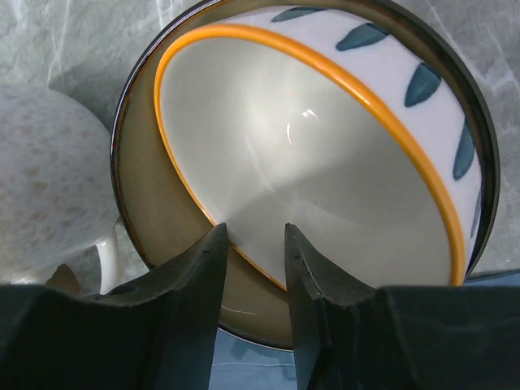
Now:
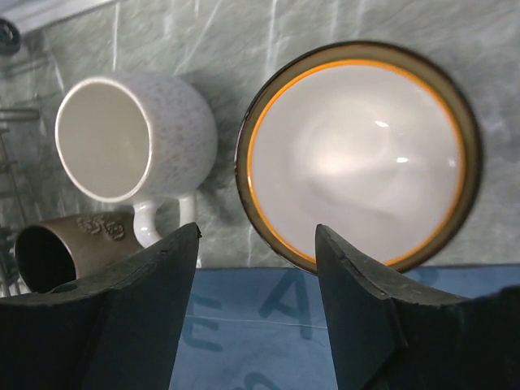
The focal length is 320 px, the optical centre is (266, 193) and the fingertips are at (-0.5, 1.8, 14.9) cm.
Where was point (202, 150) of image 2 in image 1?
[90, 188]
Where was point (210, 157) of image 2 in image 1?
[112, 190]
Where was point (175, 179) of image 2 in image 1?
[54, 242]
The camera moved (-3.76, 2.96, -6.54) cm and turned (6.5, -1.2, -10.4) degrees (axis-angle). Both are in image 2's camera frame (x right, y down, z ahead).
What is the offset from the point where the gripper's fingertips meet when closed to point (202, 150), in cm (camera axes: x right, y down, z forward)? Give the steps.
Same point in image 1: (90, 188)
Lens distortion: small
With the camera's turn undone = (90, 188) rotated by (-6.5, 1.2, 10.4) degrees = (99, 193)
Disparity in x = 99 − 202 = -103 px
Pixels from centre = 99 − 266 = -167 px
Depth = (focal length × move right − pixels from centre × move ahead) ÷ disparity = (320 × (-3.76) − (-167) × (-6.54)) ÷ (-103) = (-1203.2 − 1092.18) ÷ (-103) = -2295.38 ÷ (-103) = 22.3 cm
Right of the camera = (x − centre x) × depth ÷ focal length = (202 − 266) × 22.3 ÷ 320 = -4.5 cm
Down from the camera = (y − centre y) × depth ÷ focal length = (150 − 193) × 22.3 ÷ 320 = -3.0 cm
Offset = (right, down, depth) − fingertips = (-4.5, -3.0, 22.3) − (-0.5, 1.8, 14.9) = (-4.0, -4.8, 7.4) cm
Between the fingers? no
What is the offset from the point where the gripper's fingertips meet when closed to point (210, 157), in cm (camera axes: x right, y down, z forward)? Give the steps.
Same point in image 1: (112, 190)
Lens distortion: small
With the camera's turn undone = (112, 190) rotated by (-6.5, 1.2, 10.4) degrees = (120, 199)
Disparity in x = 120 − 210 = -90 px
Pixels from centre = 120 − 266 = -146 px
Depth = (focal length × move right − pixels from centre × move ahead) ÷ disparity = (320 × (-3.76) − (-146) × (-6.54)) ÷ (-90) = (-1203.2 − 954.84) ÷ (-90) = -2158.04 ÷ (-90) = 24.0 cm
Right of the camera = (x − centre x) × depth ÷ focal length = (210 − 266) × 24.0 ÷ 320 = -4.2 cm
Down from the camera = (y − centre y) × depth ÷ focal length = (157 − 193) × 24.0 ÷ 320 = -2.7 cm
Offset = (right, down, depth) − fingertips = (-4.2, -2.7, 24.0) − (-0.5, 1.8, 14.9) = (-3.7, -4.5, 9.1) cm
Between the fingers? no
